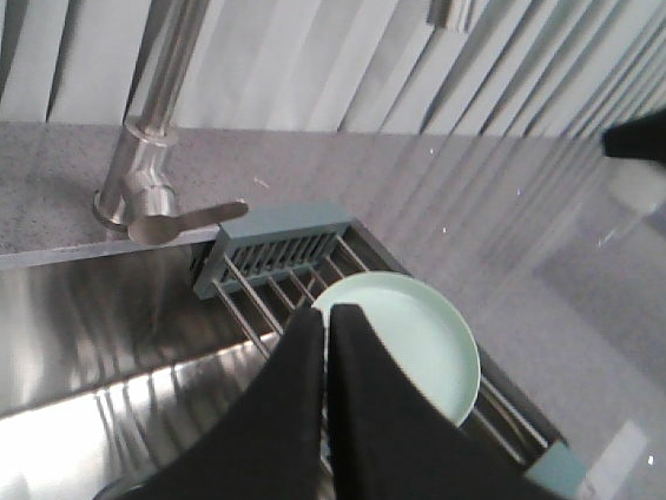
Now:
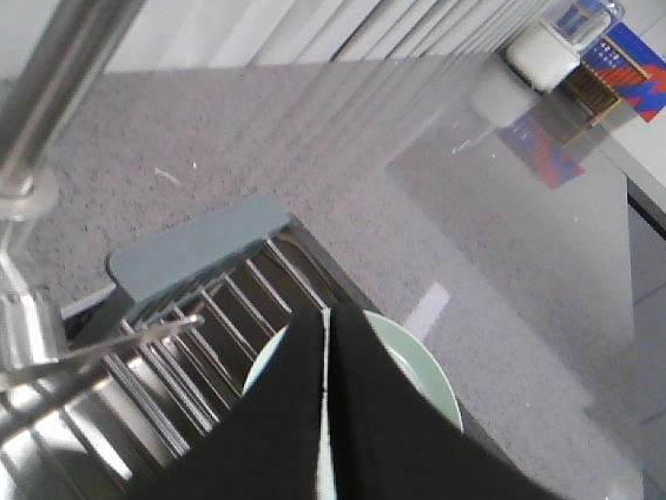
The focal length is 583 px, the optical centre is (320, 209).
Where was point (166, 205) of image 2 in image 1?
[259, 196]
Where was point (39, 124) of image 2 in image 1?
[166, 92]
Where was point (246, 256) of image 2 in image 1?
[322, 249]
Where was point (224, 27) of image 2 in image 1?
[311, 99]
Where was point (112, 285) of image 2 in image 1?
[218, 228]
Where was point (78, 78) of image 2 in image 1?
[181, 66]
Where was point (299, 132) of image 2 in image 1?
[374, 172]
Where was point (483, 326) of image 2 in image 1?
[536, 313]
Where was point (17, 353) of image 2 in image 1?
[153, 209]
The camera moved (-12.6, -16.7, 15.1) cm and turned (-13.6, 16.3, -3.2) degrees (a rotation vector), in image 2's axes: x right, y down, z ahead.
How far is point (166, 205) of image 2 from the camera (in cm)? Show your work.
Match in image 1: (259, 196)
Lens distortion: small
With the camera's turn undone = (259, 196) rotated by (13.6, -16.3, 3.2) degrees = (80, 38)
Parallax in y = 38 - 205 = -167 px
Pixels from centre = 38 - 209 = -171 px
Depth = (focal length · move down - pixels from centre · move ahead) / parallax = (583 · (-16.7) - (-171) · 15.1) / (-167) = (-9736.1 - (-2582.1)) / (-167) = -7154 / (-167) = 42.8 cm
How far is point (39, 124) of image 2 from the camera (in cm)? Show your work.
Match in image 1: (166, 92)
Lens distortion: small
With the camera's turn undone = (166, 92) rotated by (13.6, -16.3, 3.2) degrees = (-44, -107)
Parallax in y = -107 - 124 = -231 px
Pixels from centre = -107 - 209 = -316 px
Depth = (focal length · move down - pixels from centre · move ahead) / parallax = (583 · (-16.7) - (-316) · 15.1) / (-231) = (-9736.1 - (-4771.6)) / (-231) = -4964.5 / (-231) = 21.5 cm
